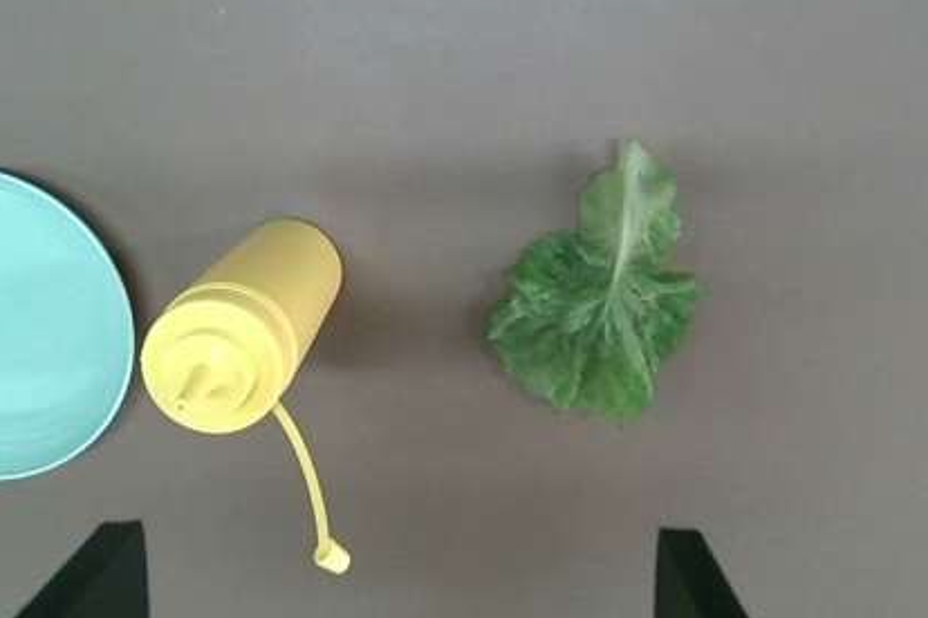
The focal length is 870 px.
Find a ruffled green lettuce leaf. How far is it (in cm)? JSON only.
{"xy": [601, 298], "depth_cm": 51.3}
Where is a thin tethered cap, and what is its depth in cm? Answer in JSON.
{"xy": [332, 556], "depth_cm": 33.6}
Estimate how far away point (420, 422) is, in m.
0.55
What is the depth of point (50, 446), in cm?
54.4
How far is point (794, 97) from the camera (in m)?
0.50
